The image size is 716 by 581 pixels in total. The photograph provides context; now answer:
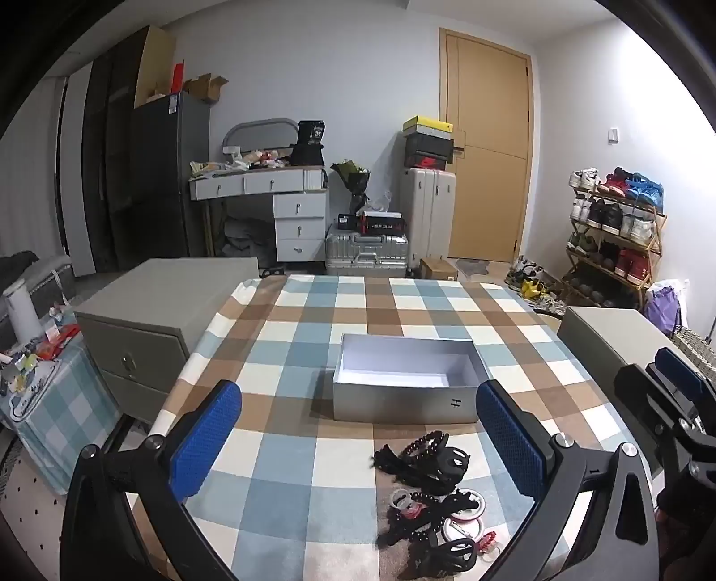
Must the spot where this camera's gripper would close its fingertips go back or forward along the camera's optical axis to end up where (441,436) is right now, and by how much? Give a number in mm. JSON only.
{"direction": "forward", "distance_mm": 118}

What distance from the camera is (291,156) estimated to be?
1.580 m

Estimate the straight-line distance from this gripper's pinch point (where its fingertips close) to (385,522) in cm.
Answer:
17.9

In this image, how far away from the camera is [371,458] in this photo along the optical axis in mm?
263

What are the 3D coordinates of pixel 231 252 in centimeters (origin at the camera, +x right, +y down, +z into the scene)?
(-91.0, -38.2, 180.4)

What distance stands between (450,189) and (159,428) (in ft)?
5.858

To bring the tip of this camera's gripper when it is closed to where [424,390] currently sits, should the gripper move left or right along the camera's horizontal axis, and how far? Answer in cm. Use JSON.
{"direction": "right", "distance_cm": 6.9}

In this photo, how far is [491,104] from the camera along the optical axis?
5.429 ft

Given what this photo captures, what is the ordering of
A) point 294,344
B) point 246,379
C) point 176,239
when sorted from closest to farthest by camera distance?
1. point 246,379
2. point 294,344
3. point 176,239

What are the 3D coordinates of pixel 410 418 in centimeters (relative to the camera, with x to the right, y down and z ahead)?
(6.0, 13.2, 29.9)

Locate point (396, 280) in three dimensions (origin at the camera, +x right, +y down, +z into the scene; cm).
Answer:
(9.6, -6.3, 69.9)

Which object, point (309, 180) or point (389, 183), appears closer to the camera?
point (309, 180)

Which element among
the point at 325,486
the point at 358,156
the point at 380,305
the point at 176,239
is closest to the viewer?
the point at 325,486

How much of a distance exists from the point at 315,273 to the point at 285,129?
113.3 centimetres

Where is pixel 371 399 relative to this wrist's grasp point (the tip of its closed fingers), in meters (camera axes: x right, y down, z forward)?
(0.014, 0.068, 0.158)

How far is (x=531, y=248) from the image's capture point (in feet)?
7.064

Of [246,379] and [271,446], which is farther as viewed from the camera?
[246,379]

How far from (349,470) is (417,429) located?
0.318 feet

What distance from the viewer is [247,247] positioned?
6.116ft

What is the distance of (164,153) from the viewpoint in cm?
133.0

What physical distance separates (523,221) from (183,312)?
2627 mm

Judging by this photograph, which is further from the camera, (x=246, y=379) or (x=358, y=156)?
(x=358, y=156)

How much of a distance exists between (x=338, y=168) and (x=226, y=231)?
36.25 inches

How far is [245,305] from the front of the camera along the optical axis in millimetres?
555

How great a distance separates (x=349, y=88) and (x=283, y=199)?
1.074 meters

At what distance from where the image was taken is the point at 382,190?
2.033m

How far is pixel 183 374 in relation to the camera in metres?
0.343
